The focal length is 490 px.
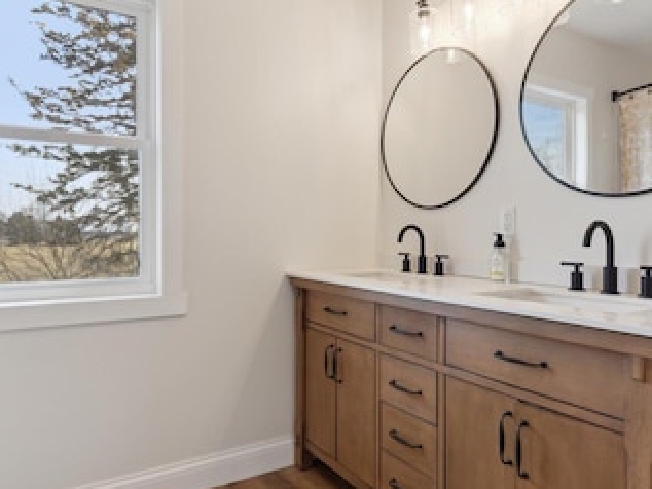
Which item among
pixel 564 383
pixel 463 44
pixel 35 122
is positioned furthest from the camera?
pixel 463 44

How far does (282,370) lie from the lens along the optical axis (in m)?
2.45

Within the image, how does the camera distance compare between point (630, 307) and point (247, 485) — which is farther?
point (247, 485)

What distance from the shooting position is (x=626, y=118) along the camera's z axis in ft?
5.55

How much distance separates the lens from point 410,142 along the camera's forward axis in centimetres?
254

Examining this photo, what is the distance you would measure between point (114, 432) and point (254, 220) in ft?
3.54

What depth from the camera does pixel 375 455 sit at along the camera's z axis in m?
1.96

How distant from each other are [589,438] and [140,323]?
65.0 inches

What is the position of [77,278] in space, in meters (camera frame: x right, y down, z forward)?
(-1.05, 0.14, 2.02)

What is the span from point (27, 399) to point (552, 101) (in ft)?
7.54

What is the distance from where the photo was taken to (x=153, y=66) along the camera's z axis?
2097 mm

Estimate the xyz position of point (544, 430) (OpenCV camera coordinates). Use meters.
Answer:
(0.57, 0.49, 1.35)

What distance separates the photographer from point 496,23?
2096mm

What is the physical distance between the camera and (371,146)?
8.93 feet

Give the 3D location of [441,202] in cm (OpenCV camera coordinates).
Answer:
(54, -21, 236)

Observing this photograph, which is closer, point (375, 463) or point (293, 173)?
point (375, 463)

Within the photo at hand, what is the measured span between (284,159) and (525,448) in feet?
5.26

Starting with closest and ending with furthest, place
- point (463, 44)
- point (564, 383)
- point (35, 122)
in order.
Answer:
1. point (564, 383)
2. point (35, 122)
3. point (463, 44)

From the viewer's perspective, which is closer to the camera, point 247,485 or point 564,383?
point 564,383

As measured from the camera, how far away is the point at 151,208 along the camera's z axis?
2.13 m

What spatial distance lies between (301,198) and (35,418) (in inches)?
57.7

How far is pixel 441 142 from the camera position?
2360mm

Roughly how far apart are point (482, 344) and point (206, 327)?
4.07 feet
